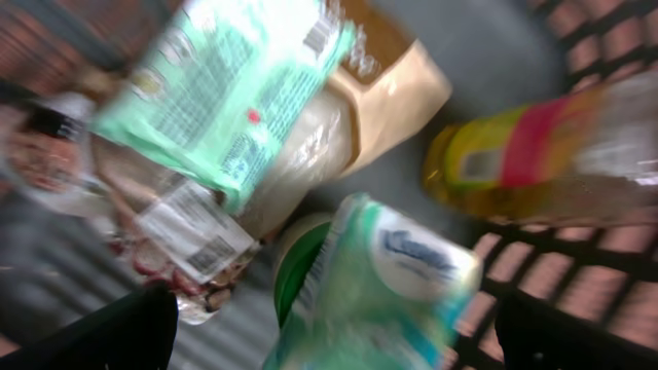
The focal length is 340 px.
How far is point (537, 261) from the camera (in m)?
0.178
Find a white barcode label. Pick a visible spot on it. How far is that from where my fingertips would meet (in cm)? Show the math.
Where the fingertips would meet: at (326, 303), depth ≈ 9.5 cm
White barcode label: at (186, 224), depth ≈ 17.0 cm
Ahead = object depth - fingertip depth = 17.0 - 9.5 = 7.5 cm
Right of the fingertips ≈ -7.2 cm
Down from the fingertips ≈ -1.4 cm
Distance = √(ahead² + right² + down²) = √(7.5² + (-7.2)² + (-1.4)²) = 10.5 cm
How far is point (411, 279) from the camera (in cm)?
10.7
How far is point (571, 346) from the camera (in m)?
0.067
